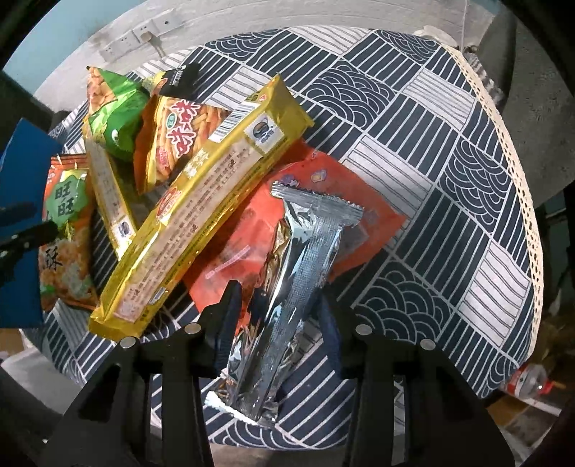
I'd like the distance from the camera to the orange chips bag located at <173, 137>. Answer in inches. Return JSON.
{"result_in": 4.8}
Given 9 in, is the long gold biscuit pack located at <201, 223> nearer the camera than that? Return JSON.
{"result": true}
In terms of distance from the camera, does the surface at <190, 397> exceed the flat orange-red packet located at <375, 222>? Return JSON.
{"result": false}
Who is nearer to the camera, the surface at <296, 128> or the silver foil snack pack located at <291, 287>? Return JSON.
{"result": "silver foil snack pack located at <291, 287>"}
How far back from the lens is the surface at <134, 88>? Answer in inches. Return JSON.
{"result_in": 5.0}
whats closer to the camera the surface at <394, 328> or the surface at <327, 74>
Return JSON.
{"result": "surface at <394, 328>"}
